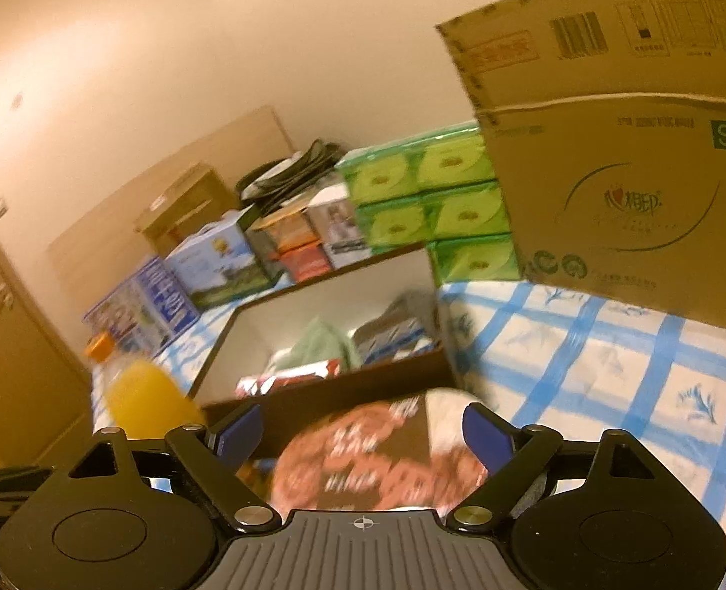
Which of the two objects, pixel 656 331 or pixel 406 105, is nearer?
pixel 656 331

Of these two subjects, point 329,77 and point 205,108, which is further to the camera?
point 205,108

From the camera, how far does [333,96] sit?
1428 mm

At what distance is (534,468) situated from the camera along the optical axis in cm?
6.9

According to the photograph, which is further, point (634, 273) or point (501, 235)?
point (501, 235)

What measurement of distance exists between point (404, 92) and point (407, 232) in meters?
0.806

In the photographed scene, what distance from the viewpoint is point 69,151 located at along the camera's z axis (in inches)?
50.22

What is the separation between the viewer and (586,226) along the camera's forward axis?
0.404 metres

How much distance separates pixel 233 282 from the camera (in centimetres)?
97.4

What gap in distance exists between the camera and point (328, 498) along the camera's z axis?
281mm

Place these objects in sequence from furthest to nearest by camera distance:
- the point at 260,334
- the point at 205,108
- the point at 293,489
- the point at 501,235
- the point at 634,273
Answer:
the point at 205,108, the point at 260,334, the point at 501,235, the point at 634,273, the point at 293,489

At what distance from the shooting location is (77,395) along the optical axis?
147.9 centimetres

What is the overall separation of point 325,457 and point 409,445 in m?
0.081

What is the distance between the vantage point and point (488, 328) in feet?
1.649

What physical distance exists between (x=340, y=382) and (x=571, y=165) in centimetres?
35.7

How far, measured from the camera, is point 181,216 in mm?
1464

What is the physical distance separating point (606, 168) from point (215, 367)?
0.582 m

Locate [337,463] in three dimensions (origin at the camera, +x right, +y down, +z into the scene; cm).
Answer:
(-2.3, 15.0, 31.1)

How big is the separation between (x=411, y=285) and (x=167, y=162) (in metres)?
1.536

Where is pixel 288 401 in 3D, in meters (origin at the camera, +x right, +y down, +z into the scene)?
(-0.080, 0.113, 0.386)

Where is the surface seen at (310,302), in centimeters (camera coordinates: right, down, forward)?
(-8.6, 1.2, 61.2)

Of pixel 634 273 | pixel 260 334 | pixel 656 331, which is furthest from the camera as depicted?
pixel 260 334

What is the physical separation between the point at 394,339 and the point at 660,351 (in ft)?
1.132
